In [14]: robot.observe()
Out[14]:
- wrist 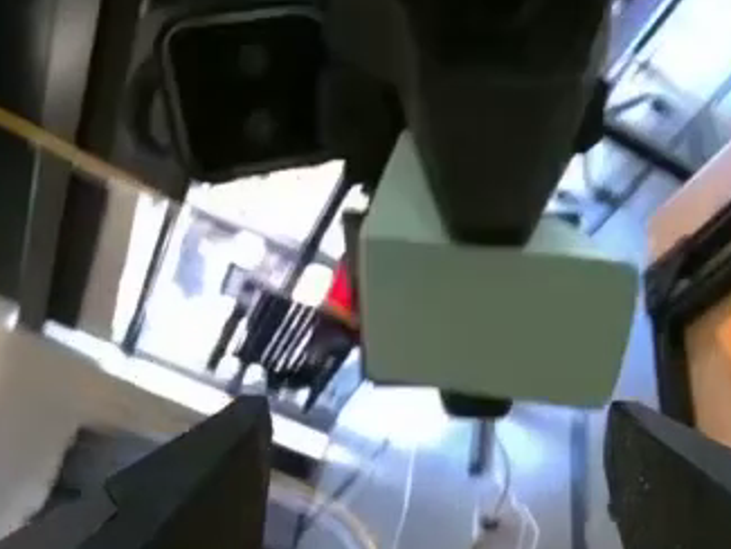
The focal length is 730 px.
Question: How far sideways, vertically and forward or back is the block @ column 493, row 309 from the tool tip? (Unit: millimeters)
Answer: Right by 8 mm, then up by 16 mm, then forward by 11 mm.

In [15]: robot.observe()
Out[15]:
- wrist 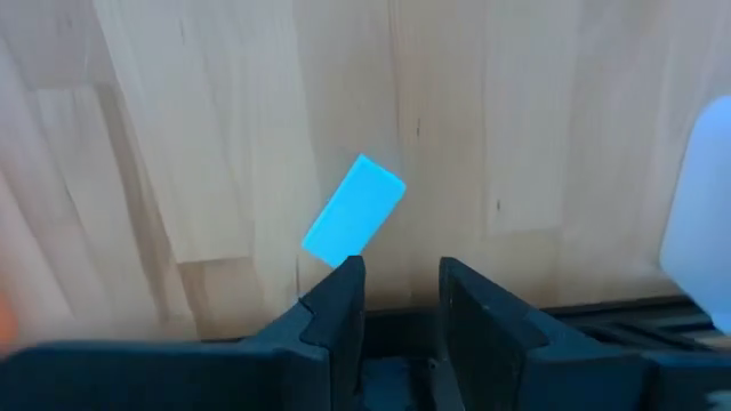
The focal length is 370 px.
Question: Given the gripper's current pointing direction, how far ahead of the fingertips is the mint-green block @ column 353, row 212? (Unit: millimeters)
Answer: 99 mm.

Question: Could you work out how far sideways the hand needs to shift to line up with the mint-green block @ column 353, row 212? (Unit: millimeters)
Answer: Left by 19 mm.

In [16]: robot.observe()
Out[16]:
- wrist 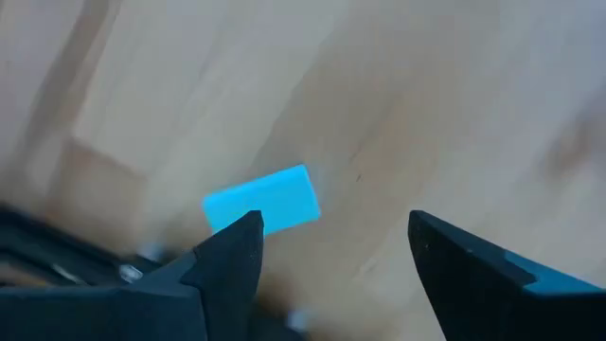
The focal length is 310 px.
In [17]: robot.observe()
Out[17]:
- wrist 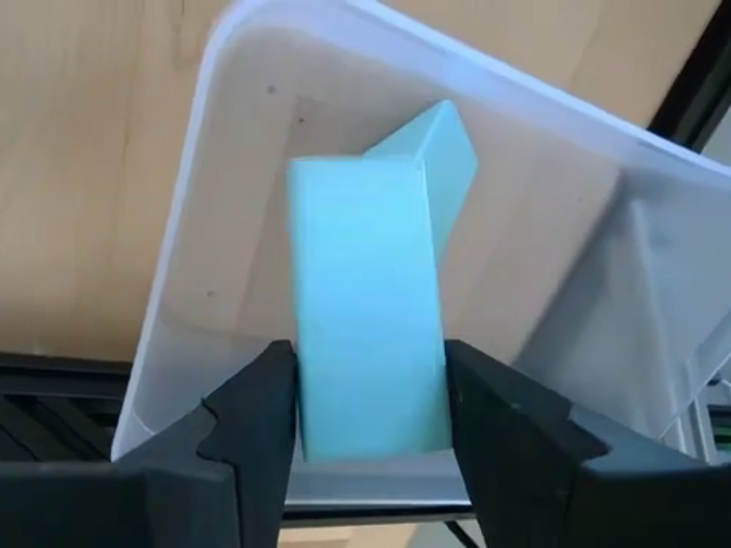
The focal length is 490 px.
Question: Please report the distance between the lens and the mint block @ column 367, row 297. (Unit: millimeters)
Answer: 94 mm.

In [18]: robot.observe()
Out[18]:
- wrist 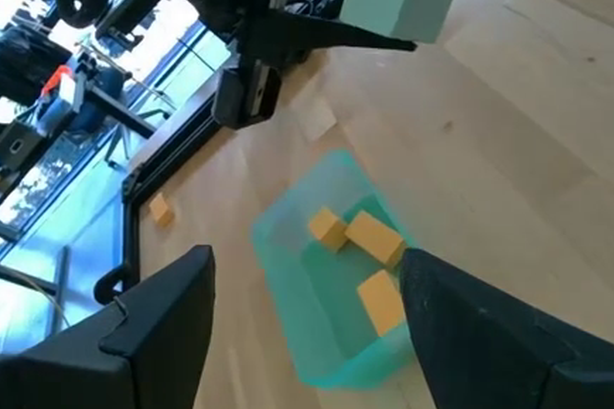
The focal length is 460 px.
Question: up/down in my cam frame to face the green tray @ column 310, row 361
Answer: Down.

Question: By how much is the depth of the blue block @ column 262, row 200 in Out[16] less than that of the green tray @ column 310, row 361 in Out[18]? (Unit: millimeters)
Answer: 187 mm.

